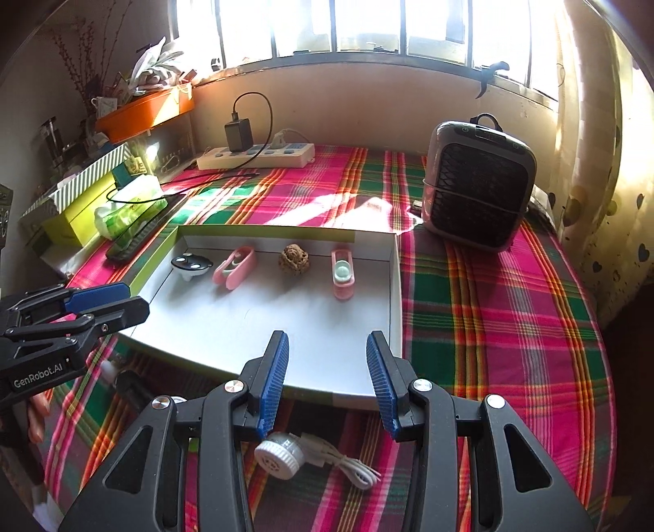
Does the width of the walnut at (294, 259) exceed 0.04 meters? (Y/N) N.
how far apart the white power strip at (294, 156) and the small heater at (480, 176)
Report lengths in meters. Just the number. 0.315
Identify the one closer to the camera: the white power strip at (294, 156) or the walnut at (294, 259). walnut
